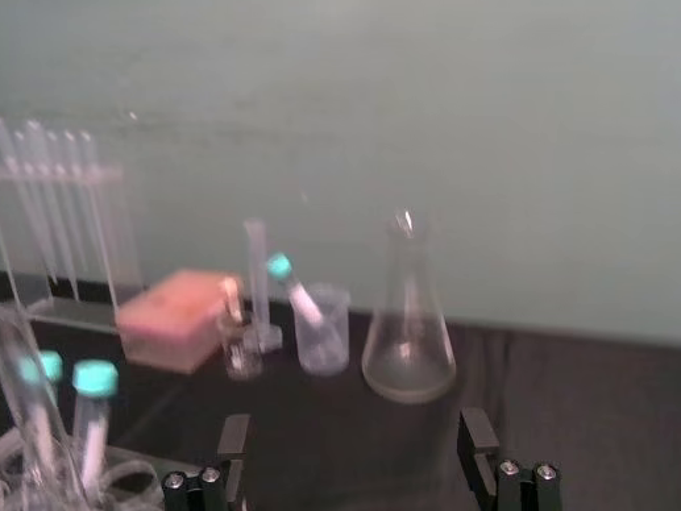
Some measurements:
Seen from the camera, the surface at x=522, y=229 lies at a depth of 77.6 cm.
From the viewpoint of this photo, the surface at x=673, y=170 is 68.4 cm away.
The surface at x=603, y=289 appears at a camera distance of 77.0 cm.
Measured point to point, the surface at x=584, y=382 and the surface at x=673, y=170 are 38.2 cm apart.
The surface at x=46, y=343 sits deeper in the scene than the surface at x=584, y=382, by 9.6 cm.
The range from the camera to the surface at x=333, y=100 is 79.3 cm.
